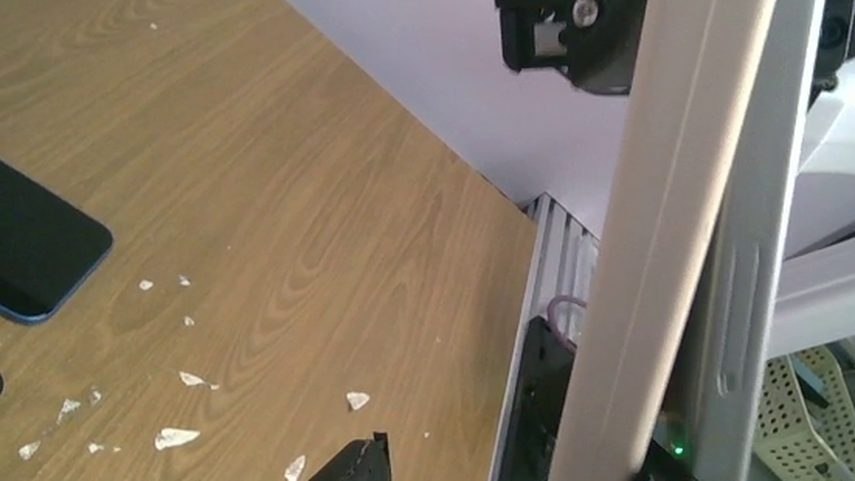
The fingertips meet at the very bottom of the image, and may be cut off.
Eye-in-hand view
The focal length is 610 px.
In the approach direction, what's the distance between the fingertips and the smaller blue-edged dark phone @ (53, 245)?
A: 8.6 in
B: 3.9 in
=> A
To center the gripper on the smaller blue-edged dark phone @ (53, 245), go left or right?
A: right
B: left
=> B
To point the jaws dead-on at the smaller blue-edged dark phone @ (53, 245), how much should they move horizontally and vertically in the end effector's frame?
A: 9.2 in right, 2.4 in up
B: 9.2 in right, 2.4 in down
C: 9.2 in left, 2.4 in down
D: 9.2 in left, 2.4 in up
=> C
